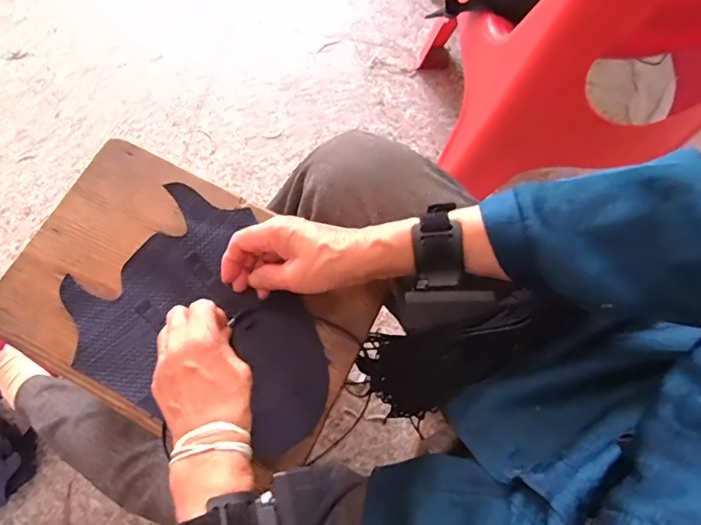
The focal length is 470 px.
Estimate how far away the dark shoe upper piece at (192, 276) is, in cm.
43.4
